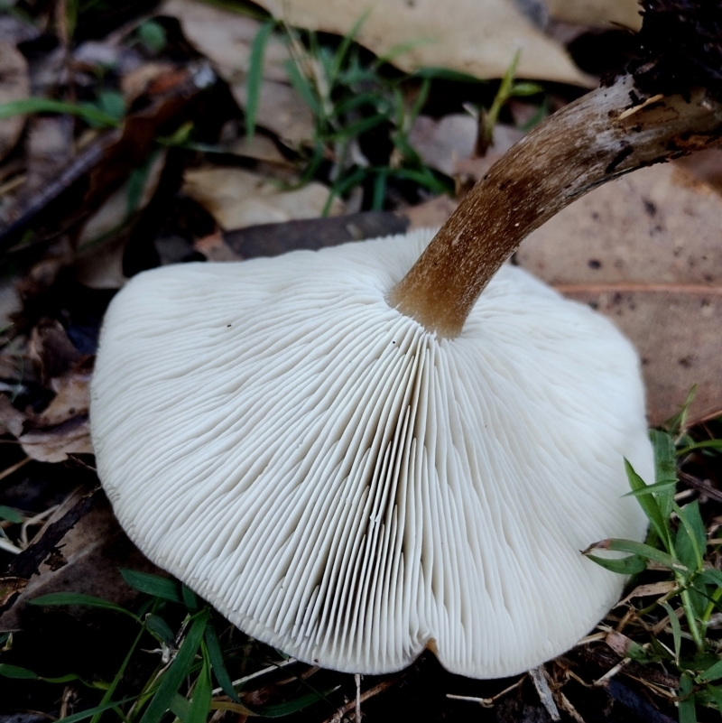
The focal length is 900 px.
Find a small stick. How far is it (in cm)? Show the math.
Location: (487, 699)
Edges: (447, 697), (525, 679)
Apparent size = sqrt((525 - 447)**2 + (697 - 679)**2) = 80 px
Physical size ~ 1.2 cm
Depth = focal length * physical size / apparent size = 900 * 1.2 / 80 = 13.5 cm
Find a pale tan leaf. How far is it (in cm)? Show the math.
Location: (254, 198)
Edges: (183, 189), (342, 210)
Apparent size = sqrt((342 - 183)**2 + (210 - 189)**2) = 160 px
Physical size ~ 3.3 cm
Depth = focal length * physical size / apparent size = 900 * 3.3 / 160 = 18.6 cm
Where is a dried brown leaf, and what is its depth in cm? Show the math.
Location: (59, 440)
Edges: (23, 449), (89, 433)
Apparent size = sqrt((89 - 23)**2 + (449 - 433)**2) = 68 px
Physical size ~ 1.1 cm
Depth = focal length * physical size / apparent size = 900 * 1.1 / 68 = 14.6 cm
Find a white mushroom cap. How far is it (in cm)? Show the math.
Location: (371, 458)
Edges: (96, 385), (642, 525)
Apparent size = sqrt((642 - 96)**2 + (525 - 385)**2) = 564 px
Physical size ~ 7.9 cm
Depth = focal length * physical size / apparent size = 900 * 7.9 / 564 = 12.6 cm
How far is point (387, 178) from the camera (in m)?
0.198
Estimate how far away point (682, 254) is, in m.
0.164
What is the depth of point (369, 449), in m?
0.123
